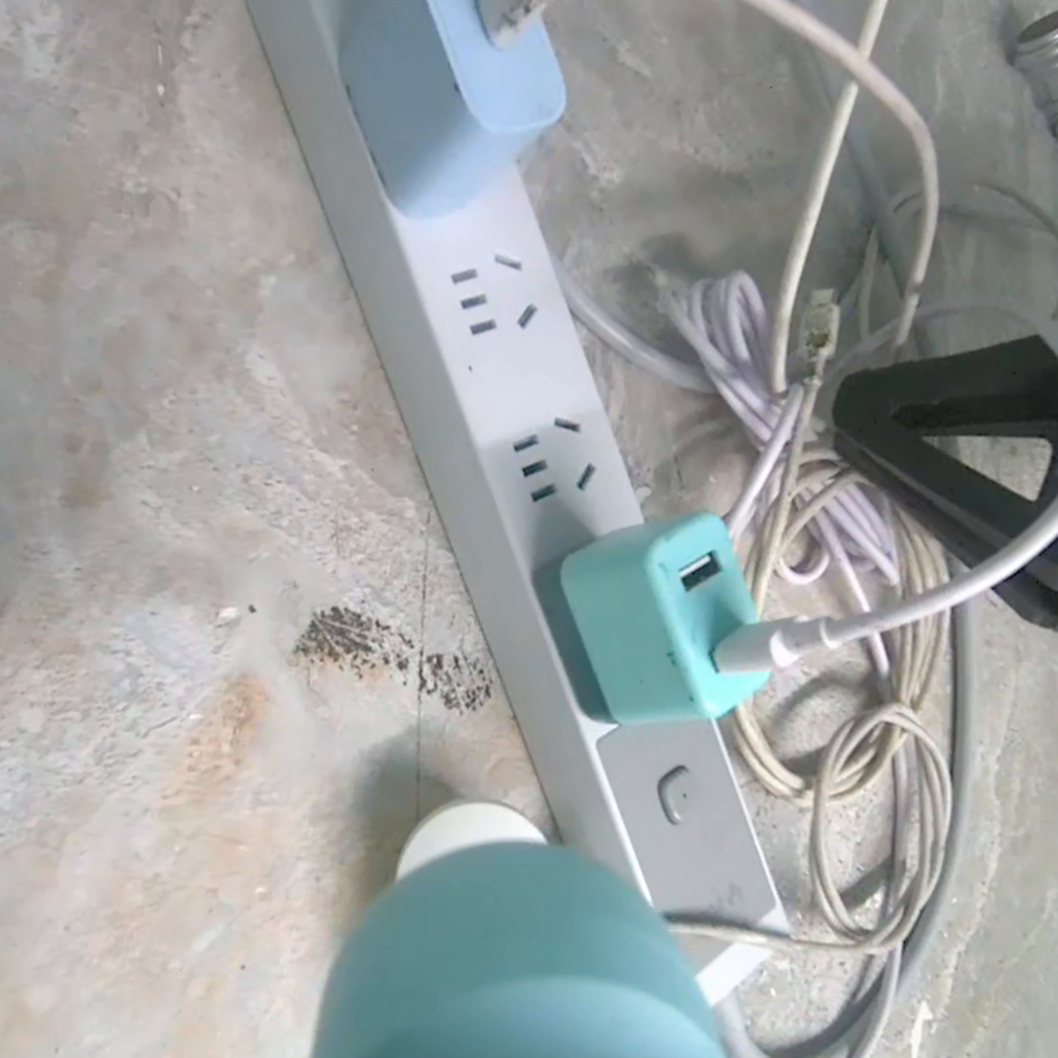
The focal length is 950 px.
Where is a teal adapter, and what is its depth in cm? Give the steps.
Location: (655, 581)
Endpoints: (631, 529), (702, 718)
Size in the image = sqrt((702 - 631)^2 + (718 - 529)^2) = 202 px
Actual size ≈ 4.2 cm
Depth = focal length * actual size / size in the image = 950 * 4.2 / 202 = 19.8 cm
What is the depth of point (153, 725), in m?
0.220
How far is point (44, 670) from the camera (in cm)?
21.0
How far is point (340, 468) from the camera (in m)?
0.250
